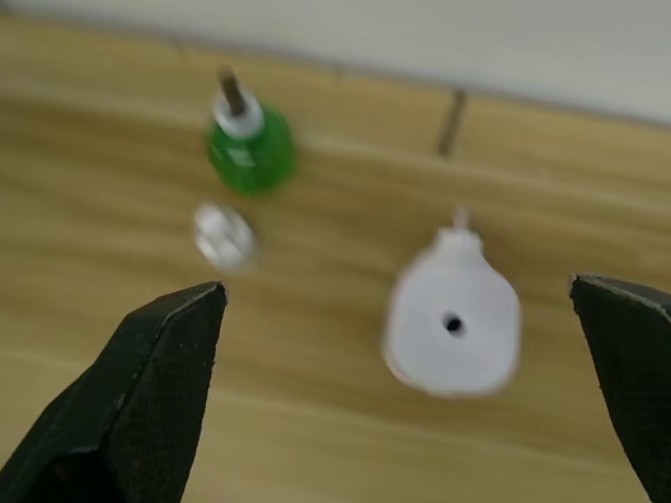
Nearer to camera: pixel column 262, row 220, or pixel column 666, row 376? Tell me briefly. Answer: Pixel column 666, row 376, by the look of it.
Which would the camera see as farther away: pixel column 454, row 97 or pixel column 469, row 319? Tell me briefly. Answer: Looks like pixel column 454, row 97.
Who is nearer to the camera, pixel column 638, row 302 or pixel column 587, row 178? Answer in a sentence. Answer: Pixel column 638, row 302 is the nearer one.
